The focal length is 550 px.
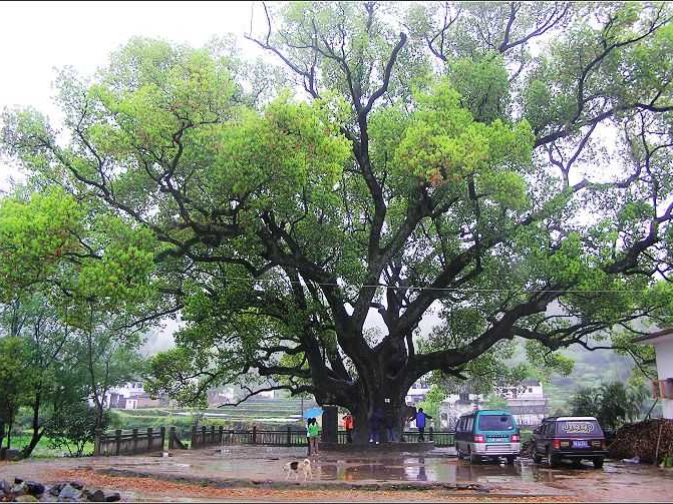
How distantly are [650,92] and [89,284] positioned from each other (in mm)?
17720

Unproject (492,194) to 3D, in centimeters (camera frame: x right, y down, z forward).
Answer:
(487, -178, 1698)

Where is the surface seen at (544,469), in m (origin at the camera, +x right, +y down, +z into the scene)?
(5.85, 6.13, 15.36)

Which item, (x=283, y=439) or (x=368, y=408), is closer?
(x=368, y=408)

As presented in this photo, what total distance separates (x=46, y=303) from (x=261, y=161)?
14.0 metres

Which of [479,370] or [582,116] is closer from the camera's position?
[582,116]

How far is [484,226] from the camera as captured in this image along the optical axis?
60.0ft

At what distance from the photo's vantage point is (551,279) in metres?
17.3

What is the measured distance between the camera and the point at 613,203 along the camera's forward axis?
18.6 meters

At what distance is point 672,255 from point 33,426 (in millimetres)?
25615

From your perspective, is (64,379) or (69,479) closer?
(69,479)

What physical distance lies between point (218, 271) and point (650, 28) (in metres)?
16.9

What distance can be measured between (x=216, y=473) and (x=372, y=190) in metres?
10.9

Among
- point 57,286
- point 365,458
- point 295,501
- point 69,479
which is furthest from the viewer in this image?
point 365,458

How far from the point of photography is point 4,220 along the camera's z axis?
41.6 ft

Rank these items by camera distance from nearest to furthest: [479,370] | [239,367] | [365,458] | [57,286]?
[57,286] < [365,458] < [239,367] < [479,370]

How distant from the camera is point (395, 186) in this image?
19620 mm

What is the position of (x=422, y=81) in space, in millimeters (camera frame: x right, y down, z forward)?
(2906, -5739, 18393)

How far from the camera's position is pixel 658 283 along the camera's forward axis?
1904cm

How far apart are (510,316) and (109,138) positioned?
14.2 metres

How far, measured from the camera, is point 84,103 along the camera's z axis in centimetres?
1620

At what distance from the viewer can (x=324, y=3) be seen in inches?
709

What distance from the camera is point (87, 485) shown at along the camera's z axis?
447 inches
